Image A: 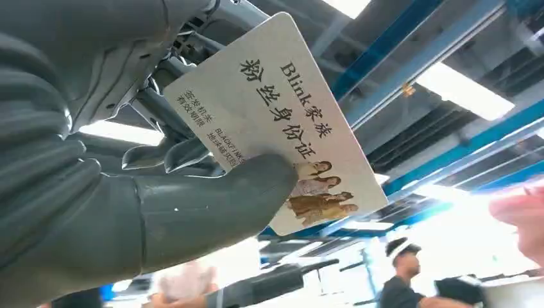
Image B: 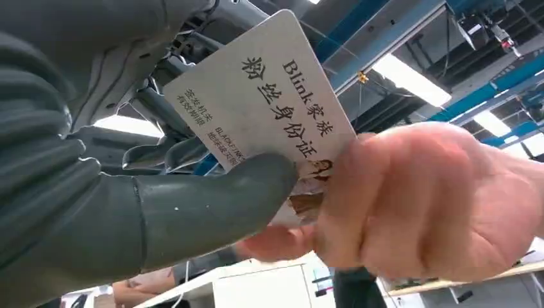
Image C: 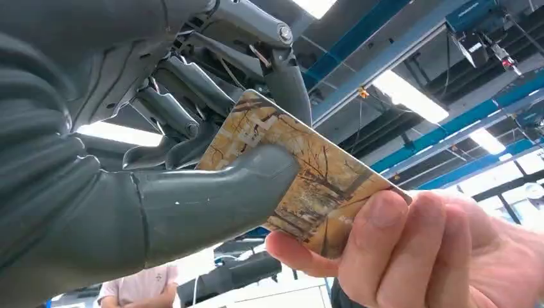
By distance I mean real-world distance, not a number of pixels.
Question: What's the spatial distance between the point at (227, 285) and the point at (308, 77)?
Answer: 2327 mm

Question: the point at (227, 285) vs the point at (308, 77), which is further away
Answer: the point at (308, 77)

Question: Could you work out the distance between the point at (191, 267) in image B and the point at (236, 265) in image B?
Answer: 112 mm

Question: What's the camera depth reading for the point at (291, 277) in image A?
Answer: 463 mm

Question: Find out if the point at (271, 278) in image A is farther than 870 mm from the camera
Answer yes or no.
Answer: no

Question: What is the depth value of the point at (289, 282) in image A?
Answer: 459 mm

